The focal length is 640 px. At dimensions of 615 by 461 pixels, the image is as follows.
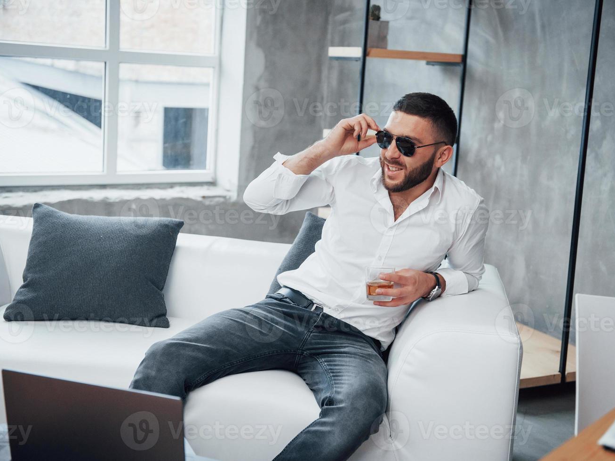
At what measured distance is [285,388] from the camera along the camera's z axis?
5.69 feet

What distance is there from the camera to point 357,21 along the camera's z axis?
378 cm

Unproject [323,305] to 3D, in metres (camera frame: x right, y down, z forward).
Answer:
(0.05, 0.23, 1.93)

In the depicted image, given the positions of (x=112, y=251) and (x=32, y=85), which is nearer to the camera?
(x=112, y=251)

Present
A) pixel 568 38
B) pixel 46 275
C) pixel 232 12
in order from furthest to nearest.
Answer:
pixel 232 12 > pixel 568 38 > pixel 46 275

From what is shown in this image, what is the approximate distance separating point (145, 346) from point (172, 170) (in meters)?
2.04

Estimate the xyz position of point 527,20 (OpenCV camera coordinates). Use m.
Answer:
(1.07, -1.02, 3.14)

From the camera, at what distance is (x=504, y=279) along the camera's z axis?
340cm

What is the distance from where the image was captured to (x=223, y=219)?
3.77 m

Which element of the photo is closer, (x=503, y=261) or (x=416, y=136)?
(x=416, y=136)

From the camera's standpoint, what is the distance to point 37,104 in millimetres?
3406

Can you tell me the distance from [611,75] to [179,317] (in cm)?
209

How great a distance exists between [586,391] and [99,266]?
1503 mm

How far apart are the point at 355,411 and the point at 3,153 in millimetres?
2661

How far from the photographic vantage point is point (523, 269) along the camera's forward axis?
326 cm

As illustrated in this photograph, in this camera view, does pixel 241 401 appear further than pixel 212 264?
No

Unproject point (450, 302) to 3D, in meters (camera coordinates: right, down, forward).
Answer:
(0.40, 0.20, 1.83)

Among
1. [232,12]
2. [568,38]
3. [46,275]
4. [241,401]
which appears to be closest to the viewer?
[241,401]

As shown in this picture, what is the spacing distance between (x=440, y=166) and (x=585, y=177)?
126cm

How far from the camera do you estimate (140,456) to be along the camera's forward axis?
1.10m

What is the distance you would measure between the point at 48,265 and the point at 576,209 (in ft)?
6.41

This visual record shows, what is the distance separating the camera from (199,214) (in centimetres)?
371

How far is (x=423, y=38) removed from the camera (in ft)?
12.2
